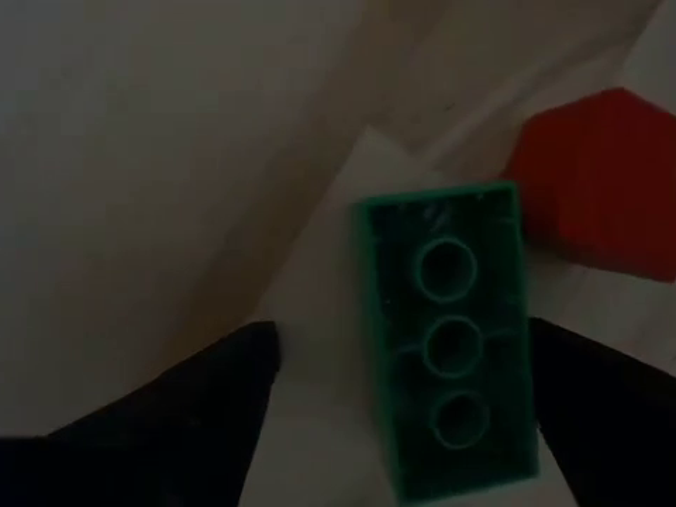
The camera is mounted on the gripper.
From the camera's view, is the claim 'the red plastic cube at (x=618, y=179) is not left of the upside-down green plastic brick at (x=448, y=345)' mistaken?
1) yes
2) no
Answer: 2
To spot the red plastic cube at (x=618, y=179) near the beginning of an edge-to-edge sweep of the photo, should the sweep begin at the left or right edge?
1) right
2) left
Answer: 1
